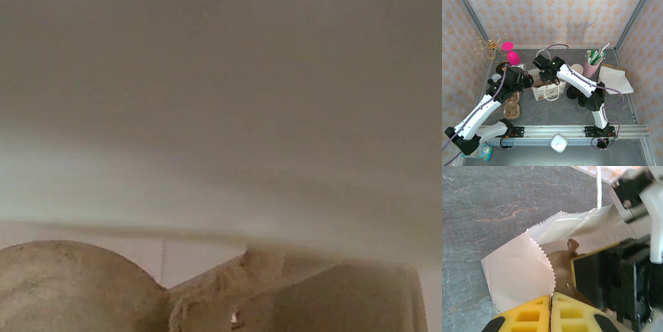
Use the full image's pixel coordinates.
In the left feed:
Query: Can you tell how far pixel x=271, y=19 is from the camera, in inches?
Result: The camera is 11.1 in from pixel x=271, y=19.
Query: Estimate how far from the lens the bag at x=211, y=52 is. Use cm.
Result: The depth is 28.4 cm.
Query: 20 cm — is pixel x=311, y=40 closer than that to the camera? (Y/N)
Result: N.
